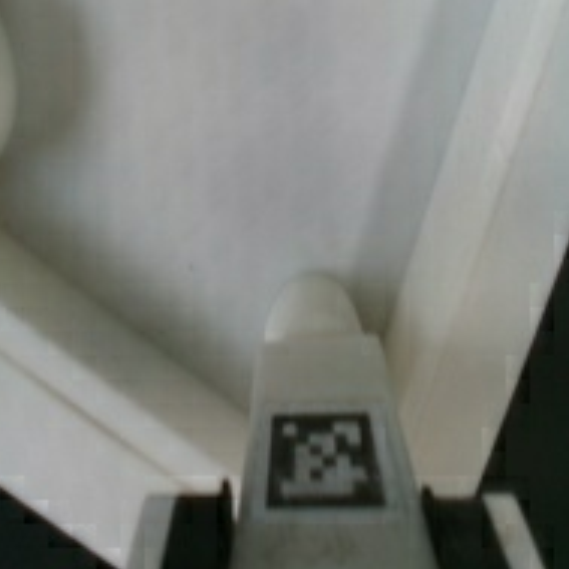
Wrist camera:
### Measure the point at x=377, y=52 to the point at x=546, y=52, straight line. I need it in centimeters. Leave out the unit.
4.4

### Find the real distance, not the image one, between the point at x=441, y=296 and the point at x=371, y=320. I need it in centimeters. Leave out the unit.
3.0

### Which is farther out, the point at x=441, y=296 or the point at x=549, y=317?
point at x=549, y=317

